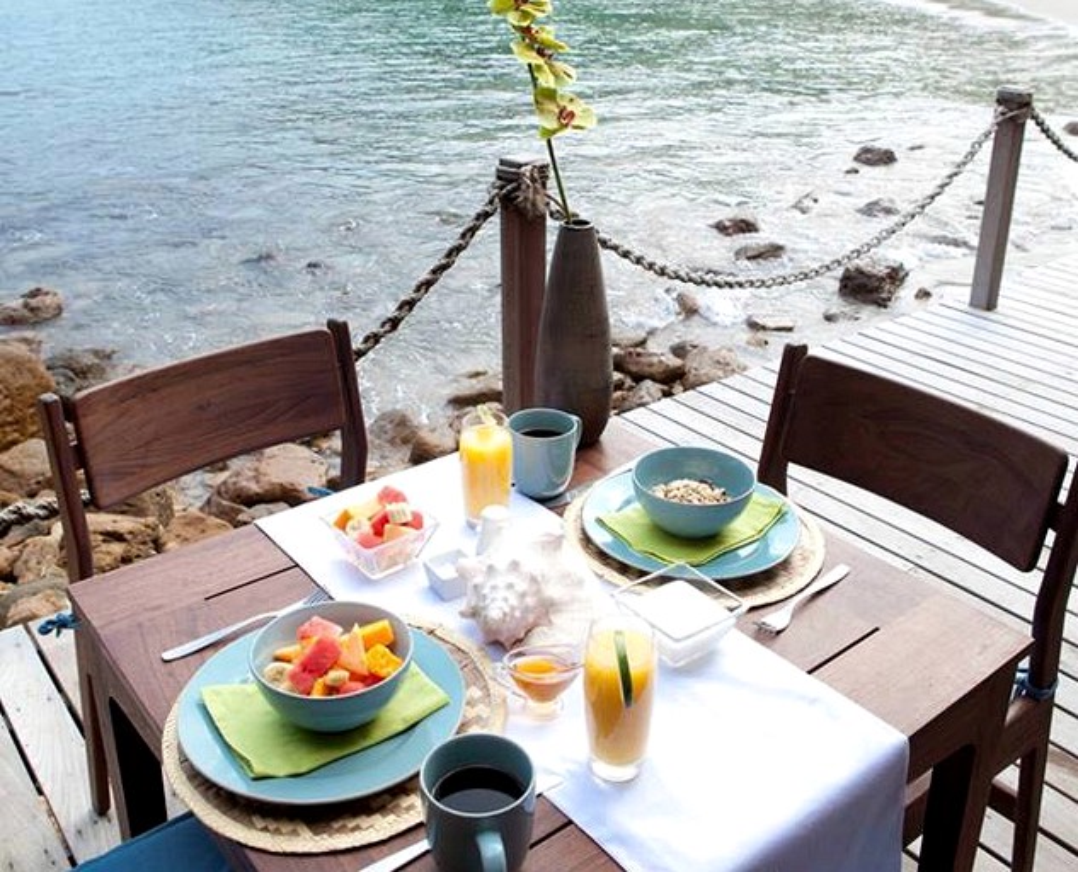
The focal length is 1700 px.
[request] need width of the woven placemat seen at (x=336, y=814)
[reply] ~1.0 ft.
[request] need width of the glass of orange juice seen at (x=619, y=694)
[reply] ~0.2 ft.
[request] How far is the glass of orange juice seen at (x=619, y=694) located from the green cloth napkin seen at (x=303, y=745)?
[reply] ~1.0 ft.
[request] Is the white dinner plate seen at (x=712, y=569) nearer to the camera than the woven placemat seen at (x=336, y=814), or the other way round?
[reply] The woven placemat.
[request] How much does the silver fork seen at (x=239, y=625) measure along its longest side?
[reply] ~0.6 ft.
